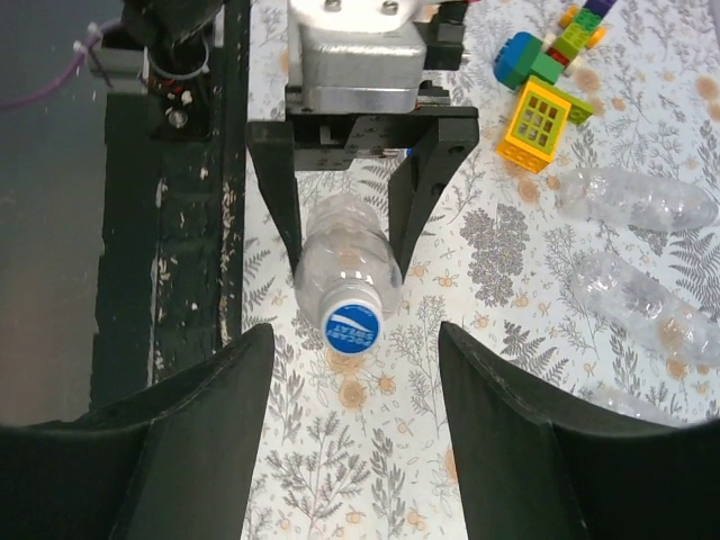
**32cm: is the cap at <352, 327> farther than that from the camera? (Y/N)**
N

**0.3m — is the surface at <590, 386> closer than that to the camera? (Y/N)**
N

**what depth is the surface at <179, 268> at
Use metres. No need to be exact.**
approx. 0.47m

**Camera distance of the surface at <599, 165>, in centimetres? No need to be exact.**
approx. 59cm

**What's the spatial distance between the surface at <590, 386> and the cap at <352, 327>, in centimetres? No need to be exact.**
approx. 43cm

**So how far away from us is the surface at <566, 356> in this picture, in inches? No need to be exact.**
approx. 20in

